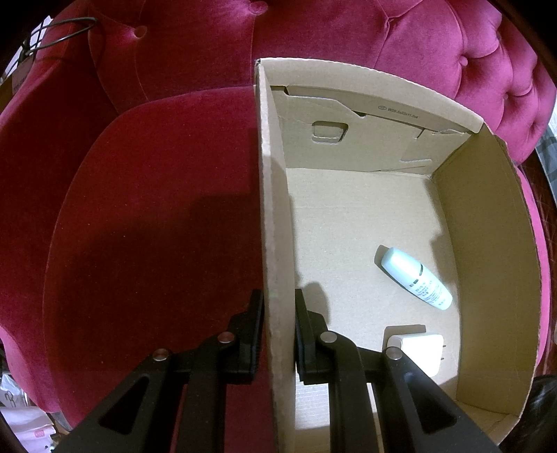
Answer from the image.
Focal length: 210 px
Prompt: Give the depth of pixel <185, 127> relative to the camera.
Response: 23.3 centimetres

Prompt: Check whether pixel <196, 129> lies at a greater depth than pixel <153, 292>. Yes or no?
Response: yes

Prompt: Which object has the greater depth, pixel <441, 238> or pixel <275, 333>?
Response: pixel <441, 238>

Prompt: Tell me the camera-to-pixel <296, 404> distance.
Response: 14.0 centimetres

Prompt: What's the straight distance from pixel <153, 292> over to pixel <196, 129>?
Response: 19.6 centimetres

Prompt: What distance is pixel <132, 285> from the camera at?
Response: 16.5 centimetres

